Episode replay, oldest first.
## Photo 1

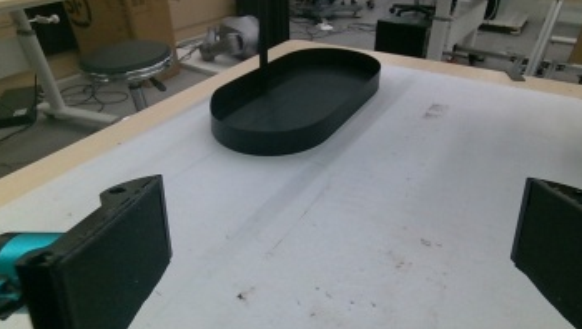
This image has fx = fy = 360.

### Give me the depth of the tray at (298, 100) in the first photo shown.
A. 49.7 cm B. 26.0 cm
A

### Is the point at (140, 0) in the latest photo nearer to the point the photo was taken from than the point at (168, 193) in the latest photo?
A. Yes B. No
B

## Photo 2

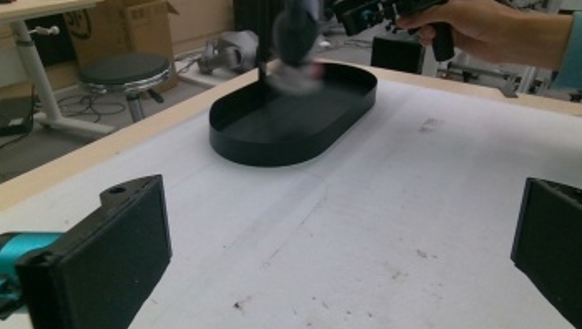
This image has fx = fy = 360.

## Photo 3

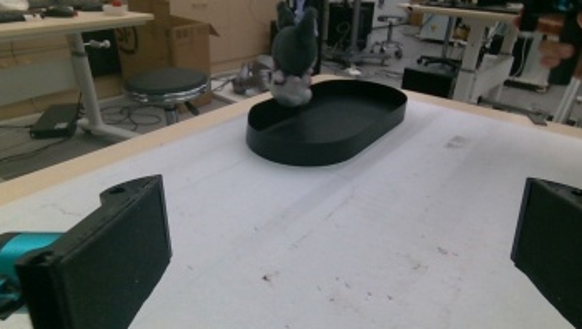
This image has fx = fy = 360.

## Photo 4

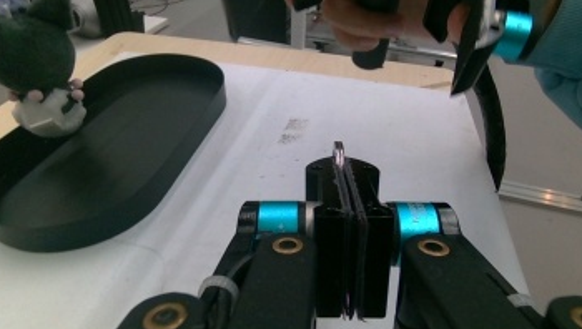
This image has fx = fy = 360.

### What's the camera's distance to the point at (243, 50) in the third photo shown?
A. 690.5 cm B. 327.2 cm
B

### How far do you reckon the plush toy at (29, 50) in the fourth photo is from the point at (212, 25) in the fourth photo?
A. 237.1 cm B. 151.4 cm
A

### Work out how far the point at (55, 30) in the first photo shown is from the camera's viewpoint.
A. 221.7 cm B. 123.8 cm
A

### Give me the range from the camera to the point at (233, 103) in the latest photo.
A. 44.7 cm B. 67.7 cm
A

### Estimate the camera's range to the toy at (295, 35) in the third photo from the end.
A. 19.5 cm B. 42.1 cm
B

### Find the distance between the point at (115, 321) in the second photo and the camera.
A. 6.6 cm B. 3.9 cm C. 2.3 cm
A

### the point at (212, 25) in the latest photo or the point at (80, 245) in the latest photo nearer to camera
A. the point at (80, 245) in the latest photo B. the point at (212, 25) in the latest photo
A

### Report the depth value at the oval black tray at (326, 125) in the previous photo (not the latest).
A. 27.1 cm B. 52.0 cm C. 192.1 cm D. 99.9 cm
B

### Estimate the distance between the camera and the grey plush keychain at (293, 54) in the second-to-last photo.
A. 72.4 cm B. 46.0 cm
B

